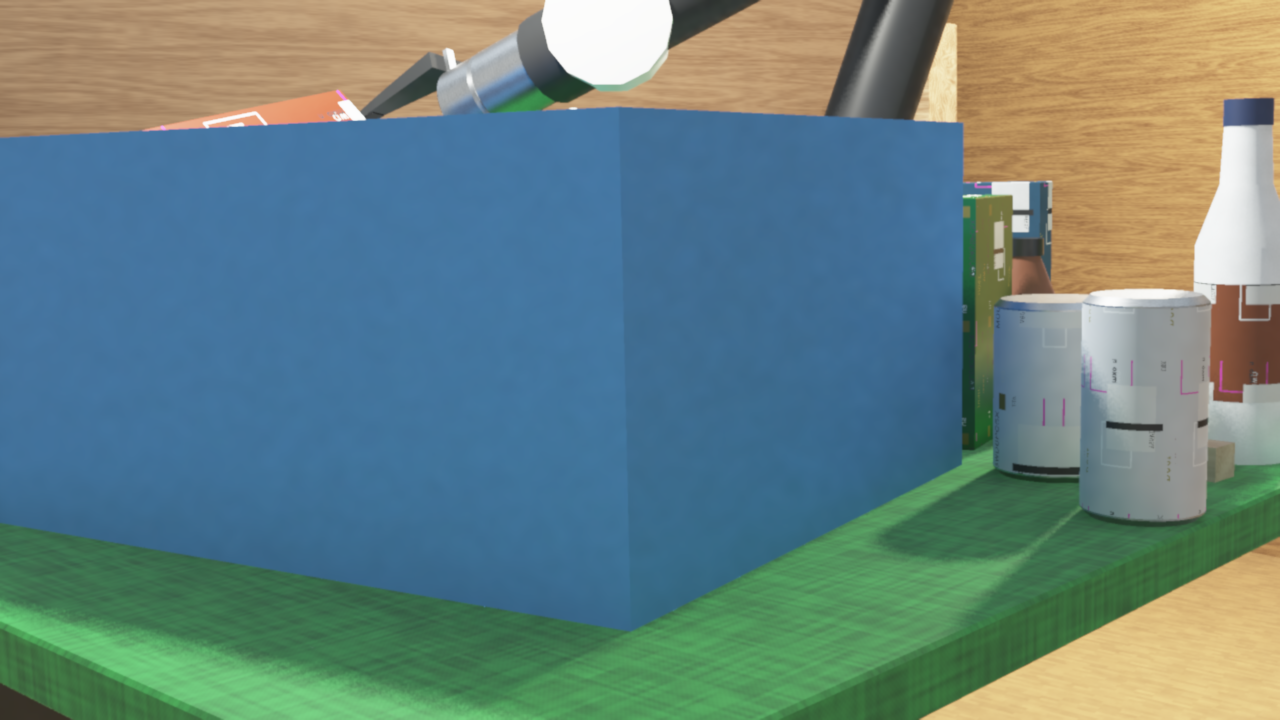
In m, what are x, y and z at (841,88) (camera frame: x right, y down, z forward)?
(0.186, -0.251, 1.374)

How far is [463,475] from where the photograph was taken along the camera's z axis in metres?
0.67

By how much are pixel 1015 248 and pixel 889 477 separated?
1.074 ft

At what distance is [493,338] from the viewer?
2.140 feet

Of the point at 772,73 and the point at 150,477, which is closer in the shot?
the point at 150,477

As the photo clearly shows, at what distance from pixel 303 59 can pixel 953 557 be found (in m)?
3.21

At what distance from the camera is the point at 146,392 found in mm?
779

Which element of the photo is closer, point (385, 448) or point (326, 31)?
point (385, 448)

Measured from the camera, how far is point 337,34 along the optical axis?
371.9 cm

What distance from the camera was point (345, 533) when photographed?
28.12 inches

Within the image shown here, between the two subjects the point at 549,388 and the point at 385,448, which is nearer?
the point at 549,388

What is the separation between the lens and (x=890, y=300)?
85.3 cm

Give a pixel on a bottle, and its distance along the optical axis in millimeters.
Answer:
(1244, 287), 933 millimeters

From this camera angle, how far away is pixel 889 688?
0.58 meters

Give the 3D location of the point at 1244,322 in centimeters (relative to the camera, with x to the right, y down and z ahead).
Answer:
(38.0, -2.4, 93.5)

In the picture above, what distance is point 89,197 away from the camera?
78.5 cm

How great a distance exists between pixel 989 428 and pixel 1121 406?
10.20 inches

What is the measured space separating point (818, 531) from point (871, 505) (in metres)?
0.07
